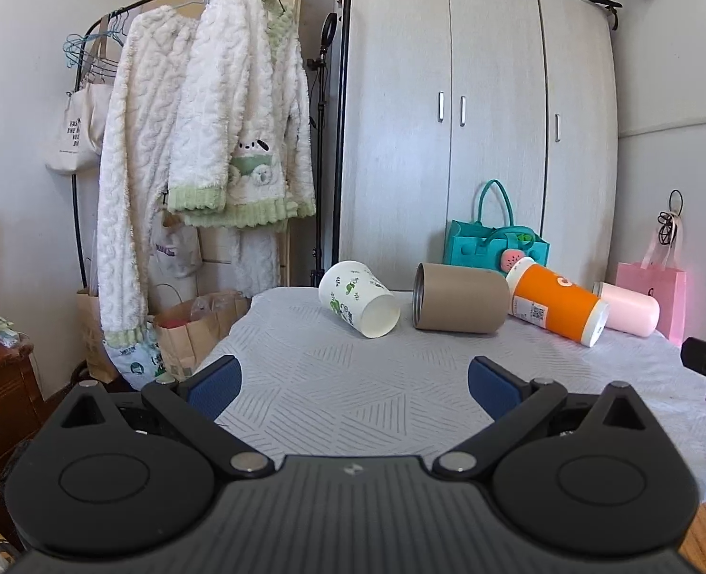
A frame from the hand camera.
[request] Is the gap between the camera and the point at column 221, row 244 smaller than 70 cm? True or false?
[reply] False
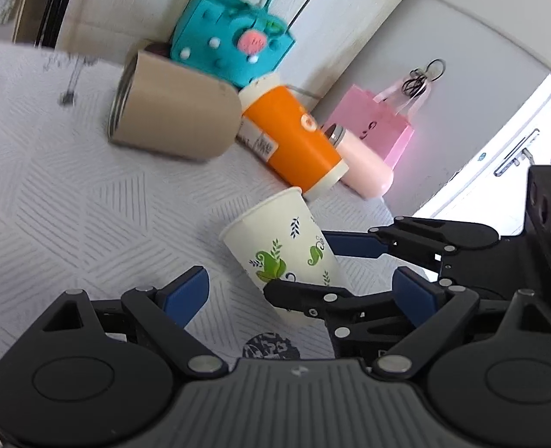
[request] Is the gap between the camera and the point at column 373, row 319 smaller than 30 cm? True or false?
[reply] True
